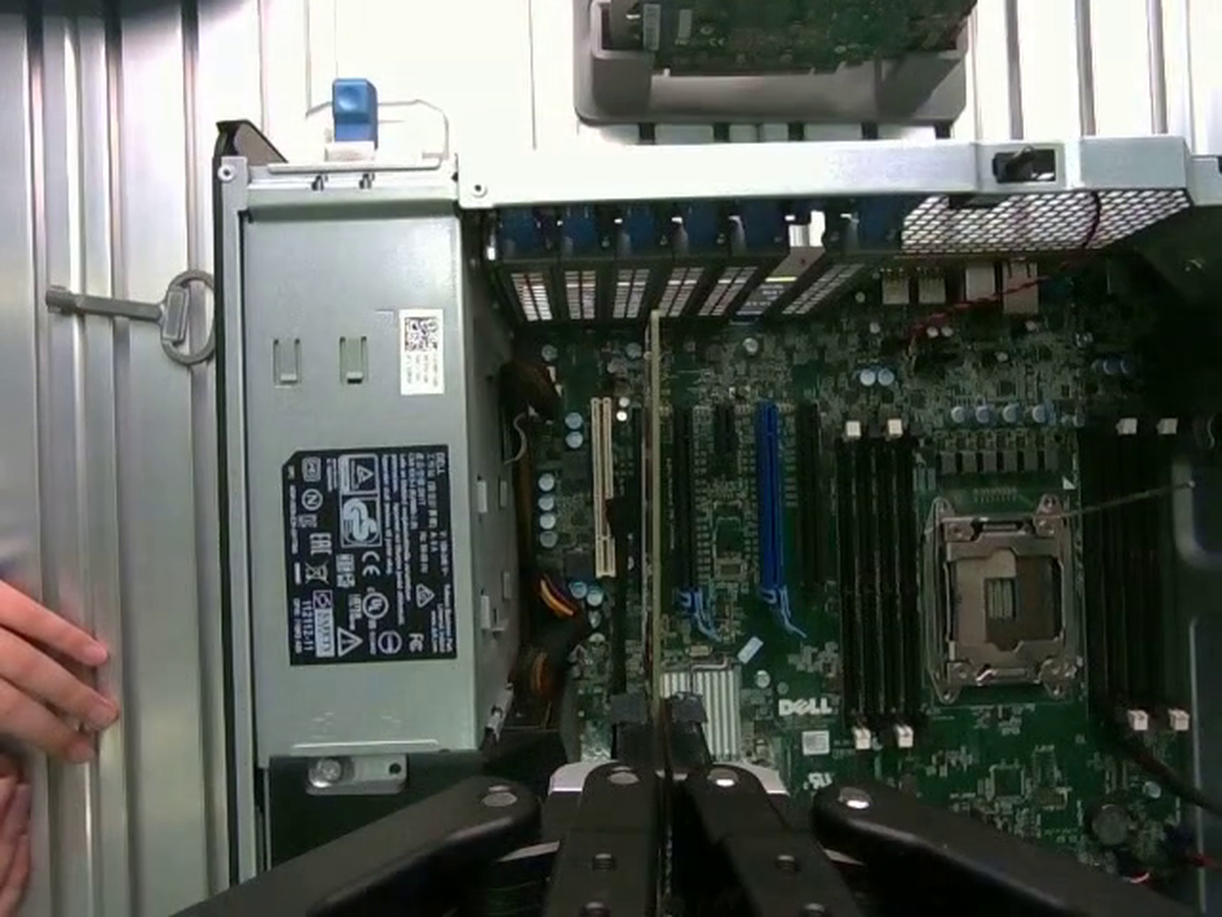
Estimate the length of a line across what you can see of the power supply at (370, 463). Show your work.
True size ~ 16.1 cm
Edge pixels: (361, 217), (381, 755)
Apparent size = sqrt((381 - 361)**2 + (755 - 217)**2) = 538 px
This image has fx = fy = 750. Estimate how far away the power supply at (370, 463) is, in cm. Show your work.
Distance from the camera = focal length * true size / apparent size = 750 * 16.1 / 538 = 22.4 cm
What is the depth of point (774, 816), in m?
0.095
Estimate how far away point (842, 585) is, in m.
0.371
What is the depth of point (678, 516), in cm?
37.0
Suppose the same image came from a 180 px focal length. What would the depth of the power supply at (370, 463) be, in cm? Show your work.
Distance from the camera = focal length * true size / apparent size = 180 * 16.1 / 538 = 5.4 cm
